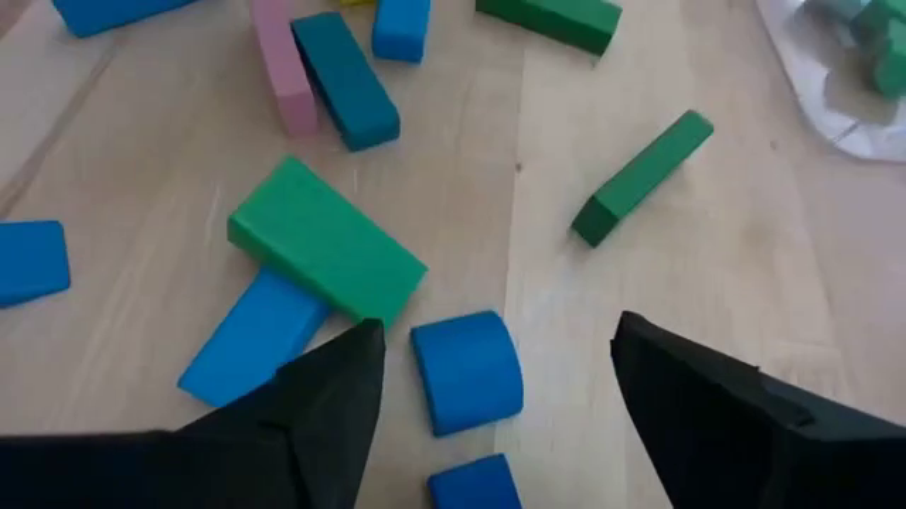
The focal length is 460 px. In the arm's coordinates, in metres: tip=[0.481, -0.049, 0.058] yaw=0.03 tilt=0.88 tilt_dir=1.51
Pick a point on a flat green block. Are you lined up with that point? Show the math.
Flat green block: pixel (327, 241)
Where the gripper would land if lowered straight down: (472, 382)
Offset right in the image ≈ -0.049 m
Offset up in the image ≈ 0.040 m
Image right, in the arm's axes = (cos(yaw), sin(yaw)) = (cos(0.03), sin(0.03)) = (1.000, 0.030)
Image up, in the arm's axes = (-sin(yaw), cos(yaw)) = (-0.030, 1.000)
Move = offset right × image right + offset up × image up = -0.049 × (1.000, 0.030) + 0.040 × (-0.030, 1.000) = (-0.050, 0.039) m
New position = tip + move = (0.481, -0.049) + (-0.050, 0.039) = (0.431, -0.010) m
Distance to move = √((-0.050)² + 0.039²) = 0.063 m
Lined up (within 0.02 m)? 0.063 ≥ 0.02, so no
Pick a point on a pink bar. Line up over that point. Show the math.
Pink bar: pixel (285, 64)
Where the gripper would land if lowered straight down: (472, 382)
Offset right in the image ≈ -0.077 m
Offset up in the image ≈ 0.121 m
Image right, in the arm's axes = (cos(yaw), sin(yaw)) = (cos(0.03), sin(0.03)) = (1.000, 0.030)
Image up, in the arm's axes = (-sin(yaw), cos(yaw)) = (-0.030, 1.000)
Move = offset right × image right + offset up × image up = -0.077 × (1.000, 0.030) + 0.121 × (-0.030, 1.000) = (-0.081, 0.119) m
New position = tip + move = (0.481, -0.049) + (-0.081, 0.119) = (0.400, 0.070) m
Distance to move = √((-0.081)² + 0.119²) = 0.144 m
Lined up before moving (within 0.02 m)? 0.144 ≥ 0.02, so no
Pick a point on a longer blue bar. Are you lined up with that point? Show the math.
Longer blue bar: pixel (252, 341)
Where the gripper would land if lowered straight down: (472, 382)
Offset right in the image ≈ -0.071 m
Offset up in the image ≈ 0.011 m
Image right, in the arm's axes = (cos(yaw), sin(yaw)) = (cos(0.03), sin(0.03)) = (1.000, 0.030)
Image up, in the arm's axes = (-sin(yaw), cos(yaw)) = (-0.030, 1.000)
Move = offset right × image right + offset up × image up = -0.071 × (1.000, 0.030) + 0.011 × (-0.030, 1.000) = (-0.071, 0.009) m
New position = tip + move = (0.481, -0.049) + (-0.071, 0.009) = (0.410, -0.040) m
Distance to move = √((-0.071)² + 0.009²) = 0.072 m
Lined up (within 0.02 m)? 0.072 ≥ 0.02, so no
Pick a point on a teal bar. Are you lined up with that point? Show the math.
Teal bar: pixel (343, 81)
Where the gripper would land if lowered straight down: (472, 382)
Offset right in the image ≈ -0.056 m
Offset up in the image ≈ 0.127 m
Image right, in the arm's axes = (cos(yaw), sin(yaw)) = (cos(0.03), sin(0.03)) = (1.000, 0.030)
Image up, in the arm's axes = (-sin(yaw), cos(yaw)) = (-0.030, 1.000)
Move = offset right × image right + offset up × image up = -0.056 × (1.000, 0.030) + 0.127 × (-0.030, 1.000) = (-0.060, 0.125) m
New position = tip + move = (0.481, -0.049) + (-0.060, 0.125) = (0.421, 0.076) m
Distance to move = √((-0.060)² + 0.125²) = 0.139 m
Lined up (within 0.02 m)? 0.139 ≥ 0.02, so no
